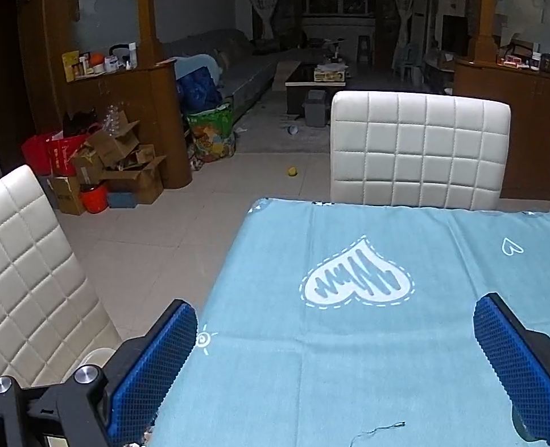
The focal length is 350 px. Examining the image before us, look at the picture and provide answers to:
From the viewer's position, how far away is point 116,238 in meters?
2.01

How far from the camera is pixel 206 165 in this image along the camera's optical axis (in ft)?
8.98

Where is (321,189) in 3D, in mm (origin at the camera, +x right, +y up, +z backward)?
(308, 225, -2289)

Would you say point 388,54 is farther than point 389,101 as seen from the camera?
Yes

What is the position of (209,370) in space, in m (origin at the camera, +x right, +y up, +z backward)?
(-0.087, -0.184, -0.409)

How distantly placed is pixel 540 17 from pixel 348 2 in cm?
421.8

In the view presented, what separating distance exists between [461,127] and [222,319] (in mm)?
596

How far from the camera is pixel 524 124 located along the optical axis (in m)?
1.68

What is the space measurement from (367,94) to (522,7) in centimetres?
192.8

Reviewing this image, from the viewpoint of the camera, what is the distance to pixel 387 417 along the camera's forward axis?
0.33 meters

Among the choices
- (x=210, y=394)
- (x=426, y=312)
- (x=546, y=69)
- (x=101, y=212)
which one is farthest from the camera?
(x=101, y=212)

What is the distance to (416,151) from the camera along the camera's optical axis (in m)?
0.69

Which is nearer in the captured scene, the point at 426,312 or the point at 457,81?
the point at 426,312

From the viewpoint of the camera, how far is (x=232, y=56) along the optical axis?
469.4cm

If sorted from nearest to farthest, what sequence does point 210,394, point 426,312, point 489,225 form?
point 210,394
point 426,312
point 489,225

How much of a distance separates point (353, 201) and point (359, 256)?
9.28 inches

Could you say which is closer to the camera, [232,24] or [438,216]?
[438,216]

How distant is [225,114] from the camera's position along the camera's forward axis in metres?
2.62

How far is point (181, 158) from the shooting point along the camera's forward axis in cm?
239.9

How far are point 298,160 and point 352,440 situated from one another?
2.46 metres

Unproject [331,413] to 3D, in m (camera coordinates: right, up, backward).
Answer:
(0.055, -0.213, -0.345)

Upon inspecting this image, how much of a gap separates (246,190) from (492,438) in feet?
7.11

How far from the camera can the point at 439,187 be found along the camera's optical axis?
0.71 meters
